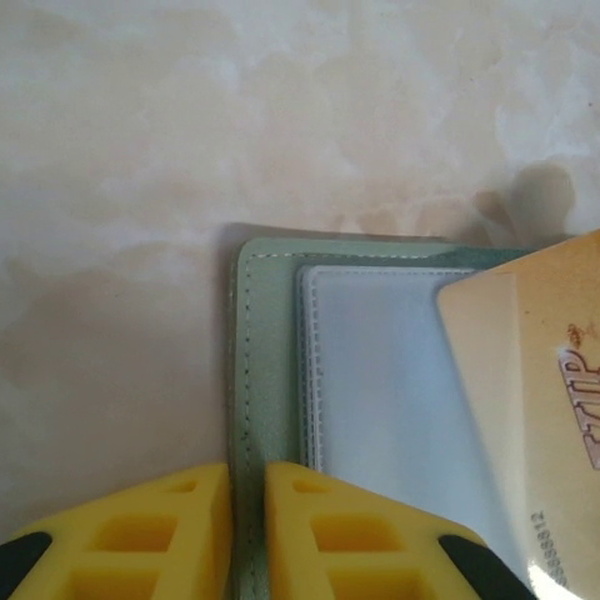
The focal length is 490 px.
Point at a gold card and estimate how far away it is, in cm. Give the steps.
Position in the image: (548, 413)
Edges: (543, 250), (543, 570)
Apparent span = 570 - 250 = 320 px
True span: about 7.4 cm
Distance = focal length * true span / apparent span = 490 * 7.4 / 320 = 11.3 cm
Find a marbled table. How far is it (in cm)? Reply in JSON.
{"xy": [35, 188], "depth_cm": 7.9}
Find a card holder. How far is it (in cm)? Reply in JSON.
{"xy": [268, 363], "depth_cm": 9.4}
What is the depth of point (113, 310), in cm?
8.5
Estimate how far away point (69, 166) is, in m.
0.082
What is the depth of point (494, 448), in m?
0.110
